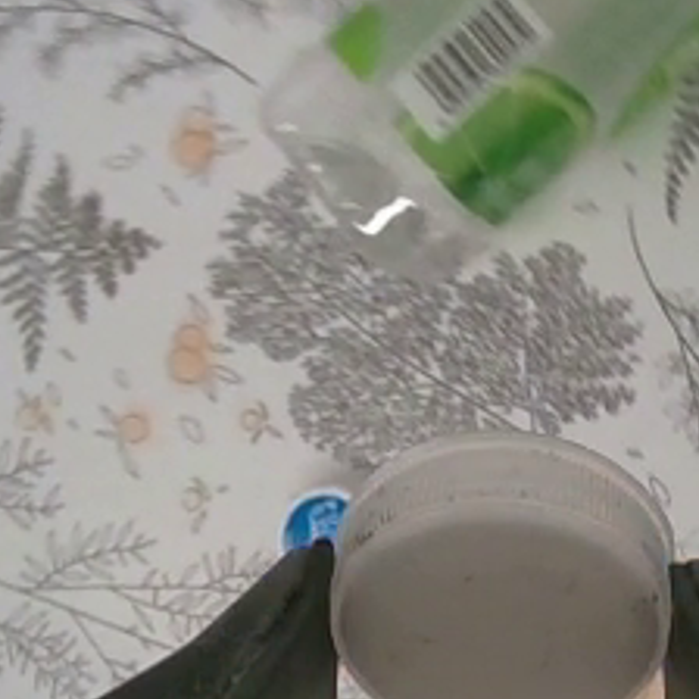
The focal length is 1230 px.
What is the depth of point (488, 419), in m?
0.324
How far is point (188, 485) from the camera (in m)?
0.343
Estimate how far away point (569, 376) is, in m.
0.319
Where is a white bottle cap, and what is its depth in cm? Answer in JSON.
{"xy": [500, 588], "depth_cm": 13.5}
